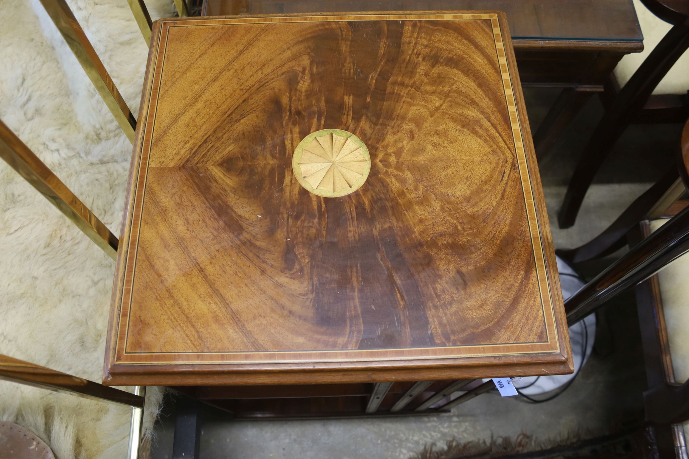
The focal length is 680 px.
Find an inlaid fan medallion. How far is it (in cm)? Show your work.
Location: (331, 162)
Edge pixels: (292, 162), (370, 163)
Apparent size = √((370 - 292)² + (163 - 162)²) = 78 px
Real size ≈ 8.9 cm
Depth = focal length · real size / apparent size = 680 · 8.9 / 78 = 77.6 cm
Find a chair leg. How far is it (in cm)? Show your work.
Location: (621, 223)
Edge pixels: (570, 263), (678, 175)
Apparent size = √((678 - 570)² + (263 - 175)²) = 139 px
Real size ≈ 21.6 cm
Depth = focal length · real size / apparent size = 680 · 21.6 / 139 = 105.7 cm
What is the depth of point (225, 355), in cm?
69.9
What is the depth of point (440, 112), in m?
0.797
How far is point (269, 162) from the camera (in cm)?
77.1
